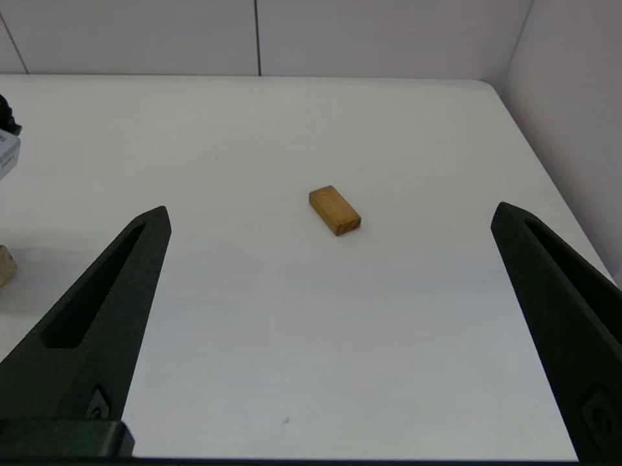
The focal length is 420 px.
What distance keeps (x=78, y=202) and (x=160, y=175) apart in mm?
95

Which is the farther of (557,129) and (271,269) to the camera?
(557,129)

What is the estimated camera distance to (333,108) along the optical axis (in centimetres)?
62.4

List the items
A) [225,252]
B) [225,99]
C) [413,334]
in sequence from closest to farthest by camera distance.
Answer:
[413,334] → [225,252] → [225,99]

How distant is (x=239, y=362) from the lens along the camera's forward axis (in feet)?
1.059

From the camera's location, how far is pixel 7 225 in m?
0.426

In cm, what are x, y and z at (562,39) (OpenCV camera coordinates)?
(30.3, -23.5, 51.9)

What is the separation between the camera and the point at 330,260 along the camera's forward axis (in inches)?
15.89

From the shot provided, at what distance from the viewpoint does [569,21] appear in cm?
50.5

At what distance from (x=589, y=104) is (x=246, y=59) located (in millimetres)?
460

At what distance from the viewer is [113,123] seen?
58.3 centimetres

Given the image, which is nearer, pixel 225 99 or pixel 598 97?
pixel 598 97

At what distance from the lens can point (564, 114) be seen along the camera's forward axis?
0.511 metres

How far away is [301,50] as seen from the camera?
63.8 cm

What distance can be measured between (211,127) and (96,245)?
0.804 feet

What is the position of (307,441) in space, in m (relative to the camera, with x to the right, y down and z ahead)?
(-0.003, 0.142, 0.282)

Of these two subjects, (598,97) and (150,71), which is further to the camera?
(150,71)

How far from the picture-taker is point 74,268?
15.21 inches

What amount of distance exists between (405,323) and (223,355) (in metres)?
0.152

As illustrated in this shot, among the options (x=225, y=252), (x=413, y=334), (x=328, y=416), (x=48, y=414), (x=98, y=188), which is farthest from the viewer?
(x=98, y=188)

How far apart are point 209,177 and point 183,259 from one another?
0.435ft

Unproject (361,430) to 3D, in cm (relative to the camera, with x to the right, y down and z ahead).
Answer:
(3.5, 13.6, 28.9)

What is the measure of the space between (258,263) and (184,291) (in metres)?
0.073
